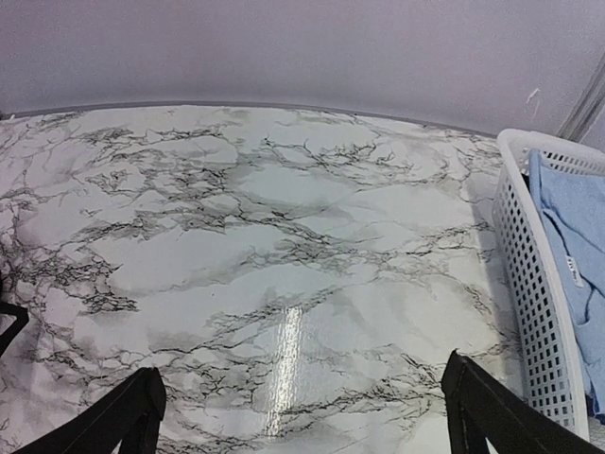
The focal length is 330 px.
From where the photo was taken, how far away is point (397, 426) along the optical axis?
233 mm

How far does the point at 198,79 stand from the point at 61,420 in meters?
0.485

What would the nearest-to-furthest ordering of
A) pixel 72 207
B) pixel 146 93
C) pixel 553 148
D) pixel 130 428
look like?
pixel 130 428 → pixel 553 148 → pixel 72 207 → pixel 146 93

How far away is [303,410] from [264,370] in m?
0.049

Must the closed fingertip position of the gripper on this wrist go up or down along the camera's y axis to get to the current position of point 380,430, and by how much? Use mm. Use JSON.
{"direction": "down", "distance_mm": 122}

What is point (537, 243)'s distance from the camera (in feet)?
0.705

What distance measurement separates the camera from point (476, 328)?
280mm

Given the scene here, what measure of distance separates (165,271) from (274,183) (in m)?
0.160

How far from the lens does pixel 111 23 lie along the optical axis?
374 mm

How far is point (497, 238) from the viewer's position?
1.115ft

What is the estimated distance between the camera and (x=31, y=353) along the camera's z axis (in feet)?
0.820

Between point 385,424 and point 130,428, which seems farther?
point 385,424

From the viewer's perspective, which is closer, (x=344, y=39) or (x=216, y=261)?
(x=216, y=261)

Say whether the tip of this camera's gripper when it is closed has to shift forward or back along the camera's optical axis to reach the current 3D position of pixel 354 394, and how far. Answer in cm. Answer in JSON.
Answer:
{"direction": "forward", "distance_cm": 15.7}

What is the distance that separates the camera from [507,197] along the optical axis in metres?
0.299

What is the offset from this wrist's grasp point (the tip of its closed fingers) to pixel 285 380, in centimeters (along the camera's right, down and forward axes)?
(-0.9, 8.1, 16.4)

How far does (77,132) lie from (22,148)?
130 millimetres

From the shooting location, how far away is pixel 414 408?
242 mm

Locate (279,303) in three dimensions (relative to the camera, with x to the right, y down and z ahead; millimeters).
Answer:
(-14, 73, 298)

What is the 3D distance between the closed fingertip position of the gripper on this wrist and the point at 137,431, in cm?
5.3

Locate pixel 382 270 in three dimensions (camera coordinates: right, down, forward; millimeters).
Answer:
(88, 45, 318)

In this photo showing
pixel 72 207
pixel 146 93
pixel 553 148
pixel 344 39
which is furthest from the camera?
pixel 146 93

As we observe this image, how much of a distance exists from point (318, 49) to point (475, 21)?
0.221 metres

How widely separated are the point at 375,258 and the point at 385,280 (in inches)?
1.01

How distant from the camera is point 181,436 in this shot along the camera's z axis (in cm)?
22.5

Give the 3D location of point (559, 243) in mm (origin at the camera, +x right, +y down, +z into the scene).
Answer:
(248, 18, 235)
